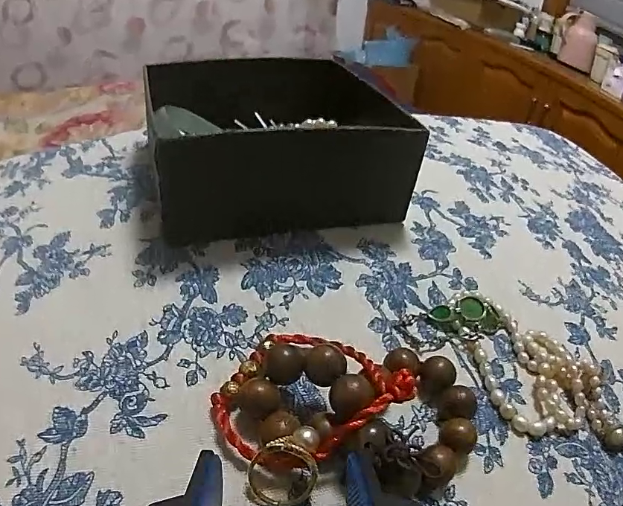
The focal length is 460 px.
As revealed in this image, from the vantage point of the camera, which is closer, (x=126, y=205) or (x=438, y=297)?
(x=438, y=297)

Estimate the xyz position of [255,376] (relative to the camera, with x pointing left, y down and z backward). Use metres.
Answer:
(0.018, 0.040, -0.146)

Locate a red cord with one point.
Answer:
(363, 356)

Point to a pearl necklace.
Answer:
(547, 376)

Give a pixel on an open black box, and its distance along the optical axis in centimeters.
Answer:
[287, 178], 20.5 centimeters

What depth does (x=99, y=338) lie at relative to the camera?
0.529 feet

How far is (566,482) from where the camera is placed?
0.14 m

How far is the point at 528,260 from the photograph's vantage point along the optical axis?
0.24 m

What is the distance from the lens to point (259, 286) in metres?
0.19

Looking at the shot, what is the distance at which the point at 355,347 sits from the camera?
0.571 ft

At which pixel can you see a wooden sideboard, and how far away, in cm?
(547, 64), 134.9 cm

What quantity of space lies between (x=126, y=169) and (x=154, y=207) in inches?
2.02

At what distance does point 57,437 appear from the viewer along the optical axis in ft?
0.41

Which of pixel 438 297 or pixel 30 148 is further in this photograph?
pixel 30 148

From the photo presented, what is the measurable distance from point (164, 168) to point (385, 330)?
0.368ft

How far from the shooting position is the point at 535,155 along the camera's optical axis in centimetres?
38.8

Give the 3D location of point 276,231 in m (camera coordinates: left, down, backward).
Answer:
(0.017, -0.010, -0.224)

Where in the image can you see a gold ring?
(280,474)

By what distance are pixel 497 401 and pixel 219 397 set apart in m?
0.10

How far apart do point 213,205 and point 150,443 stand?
0.11 metres

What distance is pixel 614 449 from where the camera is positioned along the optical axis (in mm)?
147

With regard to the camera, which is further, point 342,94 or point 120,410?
point 342,94

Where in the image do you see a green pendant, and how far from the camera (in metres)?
(471, 310), 0.192 metres
